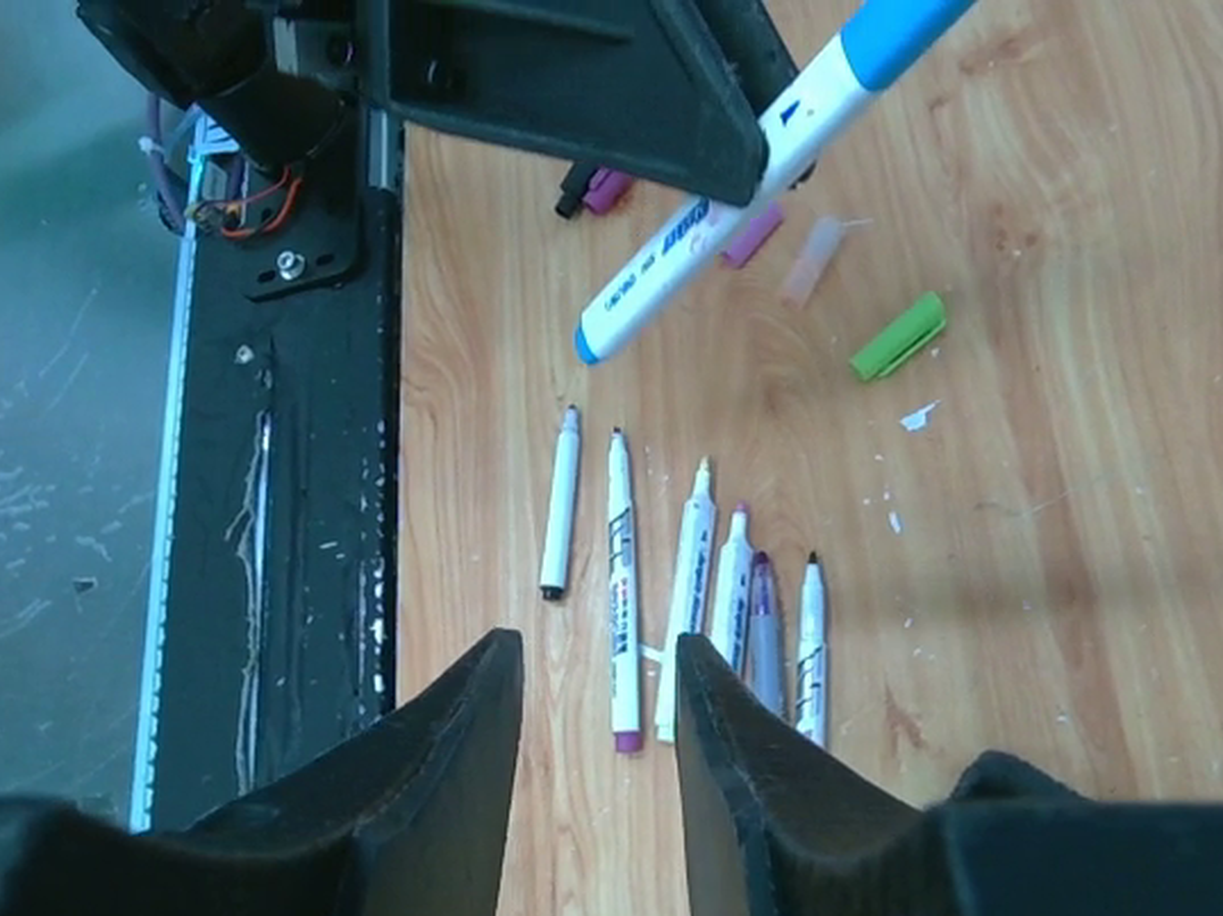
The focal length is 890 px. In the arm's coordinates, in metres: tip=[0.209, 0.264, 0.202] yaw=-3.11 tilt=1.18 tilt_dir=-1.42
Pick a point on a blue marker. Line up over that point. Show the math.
Blue marker: pixel (885, 35)
Where the gripper would land: (760, 740)
Offset right in the picture ≈ 0.055 m
Offset up in the picture ≈ 0.092 m
Picture right, in the arm's axes = (cos(yaw), sin(yaw)) = (cos(-3.11), sin(-3.11)) = (-1.000, -0.032)
Picture up, in the arm's axes = (-sin(yaw), cos(yaw)) = (0.032, -1.000)
Move = offset right * picture right + offset up * picture up = 0.055 * (-1.000, -0.032) + 0.092 * (0.032, -1.000) = (-0.052, -0.094) m
New position = tip + move = (0.209, 0.264) + (-0.052, -0.094) = (0.157, 0.170) m
Length of the move = sqrt((-0.052)^2 + (-0.094)^2) = 0.107 m
Lined up to begin with (within 0.02 m)? 0.107 >= 0.02, so no
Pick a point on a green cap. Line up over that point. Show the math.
Green cap: pixel (921, 323)
Where the gripper would land: (760, 740)
Offset right in the picture ≈ 0.070 m
Offset up in the picture ≈ 0.154 m
Picture right, in the arm's axes = (cos(yaw), sin(yaw)) = (cos(-3.11), sin(-3.11)) = (-1.000, -0.032)
Picture up, in the arm's axes = (-sin(yaw), cos(yaw)) = (0.032, -1.000)
Move = offset right * picture right + offset up * picture up = 0.070 * (-1.000, -0.032) + 0.154 * (0.032, -1.000) = (-0.065, -0.156) m
New position = tip + move = (0.209, 0.264) + (-0.065, -0.156) = (0.144, 0.108) m
Length of the move = sqrt((-0.065)^2 + (-0.156)^2) = 0.169 m
Lined up to begin with (within 0.02 m)? 0.169 >= 0.02, so no
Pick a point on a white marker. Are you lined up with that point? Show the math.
White marker: pixel (567, 448)
Where the gripper would land: (760, 740)
Offset right in the picture ≈ -0.076 m
Offset up in the picture ≈ 0.121 m
Picture right, in the arm's axes = (cos(yaw), sin(yaw)) = (cos(-3.11), sin(-3.11)) = (-1.000, -0.032)
Picture up, in the arm's axes = (-sin(yaw), cos(yaw)) = (0.032, -1.000)
Move = offset right * picture right + offset up * picture up = -0.076 * (-1.000, -0.032) + 0.121 * (0.032, -1.000) = (0.080, -0.119) m
New position = tip + move = (0.209, 0.264) + (0.080, -0.119) = (0.289, 0.145) m
Length of the move = sqrt(0.080^2 + (-0.119)^2) = 0.143 m
Lined up (within 0.02 m)? 0.143 >= 0.02, so no
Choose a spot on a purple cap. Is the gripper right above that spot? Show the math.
Purple cap: pixel (603, 203)
Where the gripper would land: (760, 740)
Offset right in the picture ≈ -0.061 m
Offset up in the picture ≈ 0.240 m
Picture right, in the arm's axes = (cos(yaw), sin(yaw)) = (cos(-3.11), sin(-3.11)) = (-1.000, -0.032)
Picture up, in the arm's axes = (-sin(yaw), cos(yaw)) = (0.032, -1.000)
Move = offset right * picture right + offset up * picture up = -0.061 * (-1.000, -0.032) + 0.240 * (0.032, -1.000) = (0.069, -0.238) m
New position = tip + move = (0.209, 0.264) + (0.069, -0.238) = (0.278, 0.026) m
Length of the move = sqrt(0.069^2 + (-0.238)^2) = 0.248 m
Lined up (within 0.02 m)? 0.248 >= 0.02, so no
